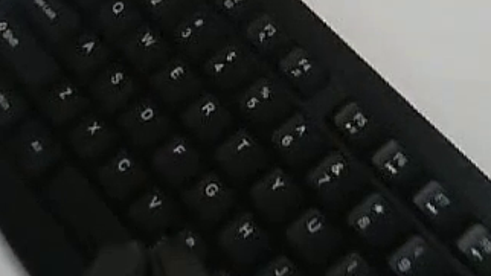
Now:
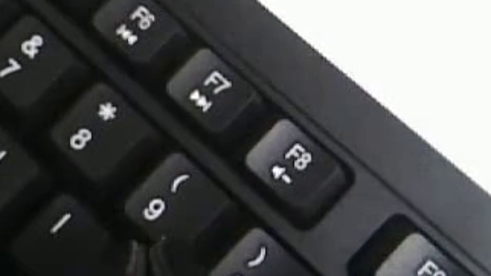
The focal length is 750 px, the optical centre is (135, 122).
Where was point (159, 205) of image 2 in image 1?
[406, 262]
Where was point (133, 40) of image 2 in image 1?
[394, 171]
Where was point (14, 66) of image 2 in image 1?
[326, 178]
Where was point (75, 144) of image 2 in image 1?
[360, 224]
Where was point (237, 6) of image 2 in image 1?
[454, 159]
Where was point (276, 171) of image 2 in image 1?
[474, 252]
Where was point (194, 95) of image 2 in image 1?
[428, 205]
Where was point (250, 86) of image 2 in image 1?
[460, 204]
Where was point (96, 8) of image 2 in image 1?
[374, 151]
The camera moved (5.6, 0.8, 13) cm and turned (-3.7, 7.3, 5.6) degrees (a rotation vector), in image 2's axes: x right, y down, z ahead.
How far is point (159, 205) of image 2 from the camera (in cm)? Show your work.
In image 1: (406, 262)
Lens distortion: small
Corrected for the turn = (406, 262) rotated by (3.7, -7.3, -5.6) degrees = (310, 187)
Shift in x = 310 − 159 = 151 px
Pixels from centre = 310 − 135 = 175 px
Depth = (focal length × move right − pixels from centre × move ahead) / shift = (750 × 5.6 − 175 × 13) / 151 = (4200 − 2275) / 151 = 1925 / 151 = 12.7 cm
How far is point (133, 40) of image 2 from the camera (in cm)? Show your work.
In image 1: (394, 171)
Lens distortion: small
Corrected for the turn = (394, 171) rotated by (3.7, -7.3, -5.6) degrees = (292, 102)
Shift in x = 292 − 133 = 159 px
Pixels from centre = 292 − 135 = 157 px
Depth = (focal length × move right − pixels from centre × move ahead) / shift = (750 × 5.6 − 157 × 13) / 159 = (4200 − 2041) / 159 = 2159 / 159 = 13.6 cm
